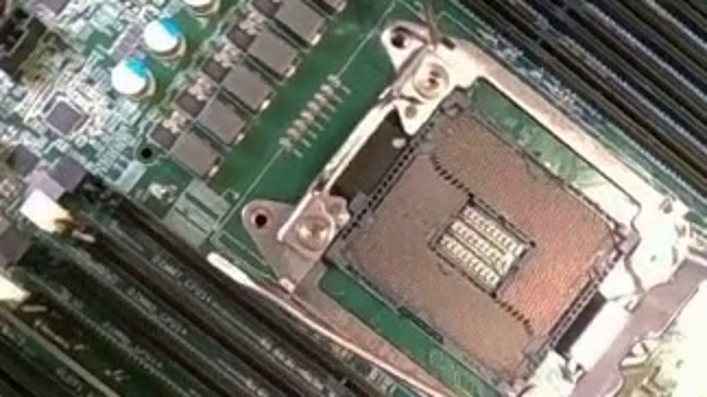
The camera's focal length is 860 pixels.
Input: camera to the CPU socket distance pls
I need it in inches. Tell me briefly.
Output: From the lens, the CPU socket is about 8.5 inches away.
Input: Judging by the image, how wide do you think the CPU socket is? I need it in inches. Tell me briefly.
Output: A gripper closing on the CPU socket needs an opening of about 2.3 inches.
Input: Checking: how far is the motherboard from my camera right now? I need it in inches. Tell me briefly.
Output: Measured from the camera, the motherboard is 8.4 inches away.
